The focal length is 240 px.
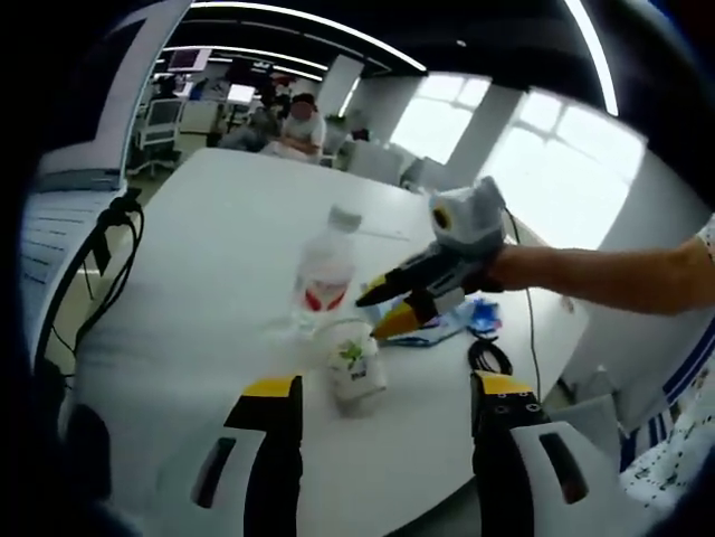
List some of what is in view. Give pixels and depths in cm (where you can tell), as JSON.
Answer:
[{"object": "dark cable", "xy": [488, 356]}, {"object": "clear water bottle", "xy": [325, 274]}, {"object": "blue-and-white packet", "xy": [453, 326], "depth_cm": 44.3}]

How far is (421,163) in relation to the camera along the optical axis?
1926 millimetres

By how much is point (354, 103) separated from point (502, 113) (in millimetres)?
4050

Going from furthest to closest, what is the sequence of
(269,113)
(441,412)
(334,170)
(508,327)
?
(269,113), (334,170), (508,327), (441,412)

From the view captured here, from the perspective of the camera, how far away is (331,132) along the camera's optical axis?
8.223ft

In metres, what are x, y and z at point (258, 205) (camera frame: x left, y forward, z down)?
(0.293, 0.498, -0.171)

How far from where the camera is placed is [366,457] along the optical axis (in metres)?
0.198

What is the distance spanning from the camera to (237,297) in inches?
11.29

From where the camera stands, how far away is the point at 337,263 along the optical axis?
0.742 ft

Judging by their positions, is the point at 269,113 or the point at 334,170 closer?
the point at 334,170

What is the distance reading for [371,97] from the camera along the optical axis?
4548mm

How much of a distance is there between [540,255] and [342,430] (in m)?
0.296

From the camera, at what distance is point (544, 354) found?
20.95 inches

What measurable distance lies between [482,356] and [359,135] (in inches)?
134.83

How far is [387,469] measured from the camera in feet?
0.634

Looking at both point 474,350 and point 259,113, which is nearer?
point 474,350

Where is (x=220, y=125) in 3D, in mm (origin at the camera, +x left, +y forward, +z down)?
(2828, 2833, -2655)

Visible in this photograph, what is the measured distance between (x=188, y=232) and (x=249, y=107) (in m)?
3.119
